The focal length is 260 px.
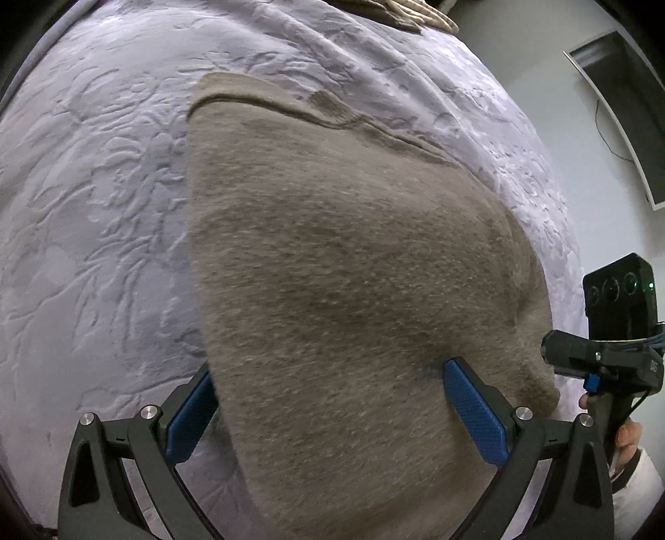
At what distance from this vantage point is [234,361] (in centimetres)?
6.8

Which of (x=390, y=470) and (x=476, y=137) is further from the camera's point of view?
(x=476, y=137)

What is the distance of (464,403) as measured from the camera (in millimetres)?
85

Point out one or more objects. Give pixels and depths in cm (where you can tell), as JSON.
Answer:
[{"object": "beige knitted garment", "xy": [353, 270], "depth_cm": 8.8}, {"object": "lavender embossed blanket", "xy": [96, 207]}]

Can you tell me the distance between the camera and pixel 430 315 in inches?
4.03

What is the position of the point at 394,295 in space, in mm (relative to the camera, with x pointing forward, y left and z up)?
(95, -23, -5)

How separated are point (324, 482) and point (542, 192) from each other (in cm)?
39.6

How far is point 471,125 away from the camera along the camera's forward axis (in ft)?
0.65

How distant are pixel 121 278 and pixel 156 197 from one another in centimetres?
4.0

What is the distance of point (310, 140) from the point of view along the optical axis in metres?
0.10

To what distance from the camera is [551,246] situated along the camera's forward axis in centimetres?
24.0

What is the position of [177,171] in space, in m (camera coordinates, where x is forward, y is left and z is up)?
(0.098, 0.074, 0.053)

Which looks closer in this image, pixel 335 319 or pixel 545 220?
pixel 335 319

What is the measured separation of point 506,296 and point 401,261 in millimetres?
89

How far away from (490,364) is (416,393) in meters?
0.06

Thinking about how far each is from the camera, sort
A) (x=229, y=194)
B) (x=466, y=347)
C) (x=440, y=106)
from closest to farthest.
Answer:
1. (x=229, y=194)
2. (x=466, y=347)
3. (x=440, y=106)

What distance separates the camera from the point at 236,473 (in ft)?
0.27

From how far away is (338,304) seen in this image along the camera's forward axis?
0.09 metres
